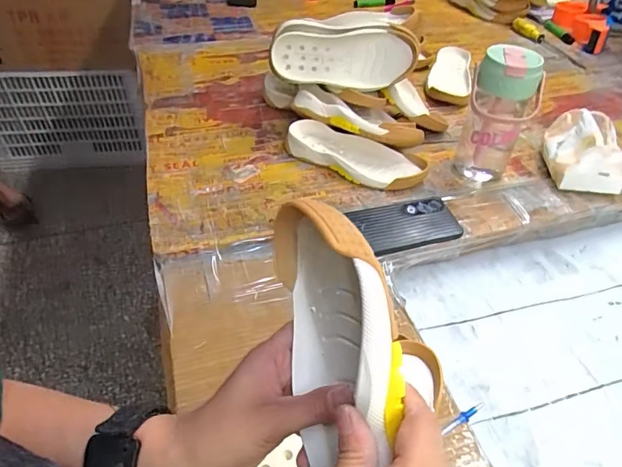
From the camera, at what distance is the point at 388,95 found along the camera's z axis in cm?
76.2

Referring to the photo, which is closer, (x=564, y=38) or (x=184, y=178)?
(x=184, y=178)

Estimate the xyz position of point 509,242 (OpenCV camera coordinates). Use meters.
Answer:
(0.300, 0.014, 0.657)

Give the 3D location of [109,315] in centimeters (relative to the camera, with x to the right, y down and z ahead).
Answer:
(-61.0, 25.2, 139.5)

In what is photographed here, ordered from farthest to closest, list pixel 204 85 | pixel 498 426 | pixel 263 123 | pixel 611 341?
1. pixel 204 85
2. pixel 263 123
3. pixel 611 341
4. pixel 498 426

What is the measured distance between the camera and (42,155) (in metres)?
1.890

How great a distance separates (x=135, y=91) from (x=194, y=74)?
96.2cm

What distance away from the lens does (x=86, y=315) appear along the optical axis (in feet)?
4.609

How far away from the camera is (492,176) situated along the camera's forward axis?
0.706 meters

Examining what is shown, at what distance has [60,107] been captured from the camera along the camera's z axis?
1.773 metres

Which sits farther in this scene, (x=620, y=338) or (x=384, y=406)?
(x=620, y=338)

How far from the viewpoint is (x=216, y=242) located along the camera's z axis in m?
0.588

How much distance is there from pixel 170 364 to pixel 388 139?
45.3cm

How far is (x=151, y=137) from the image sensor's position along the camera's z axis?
2.508ft

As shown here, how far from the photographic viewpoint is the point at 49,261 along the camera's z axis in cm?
154.8

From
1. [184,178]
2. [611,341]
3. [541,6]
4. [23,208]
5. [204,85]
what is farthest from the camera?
[23,208]

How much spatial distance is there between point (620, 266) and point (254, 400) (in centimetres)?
61.7

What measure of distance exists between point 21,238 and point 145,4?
96.2 cm

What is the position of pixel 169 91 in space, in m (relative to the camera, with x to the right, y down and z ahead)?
(-0.273, -0.274, 0.900)

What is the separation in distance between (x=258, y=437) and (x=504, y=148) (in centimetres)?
62.6

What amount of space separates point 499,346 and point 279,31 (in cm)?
56.2

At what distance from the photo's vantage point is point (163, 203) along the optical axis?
2.093ft

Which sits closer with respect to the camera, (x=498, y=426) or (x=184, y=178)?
(x=498, y=426)
